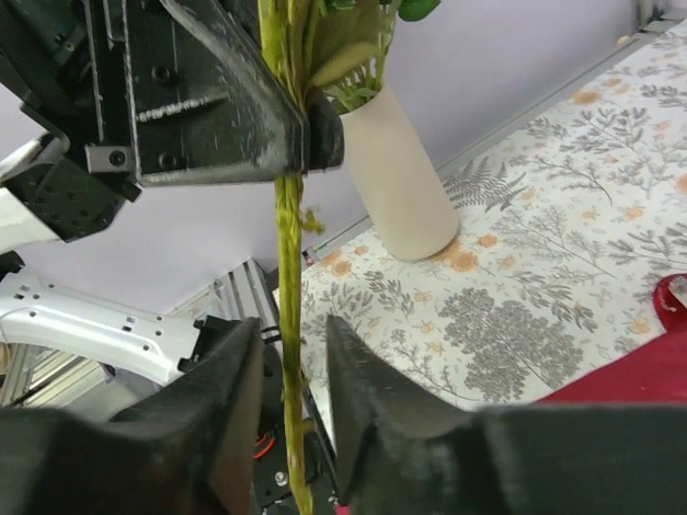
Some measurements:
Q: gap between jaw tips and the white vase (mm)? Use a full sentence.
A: Measured at the fingertips, my distance to the white vase is 423 millimetres.
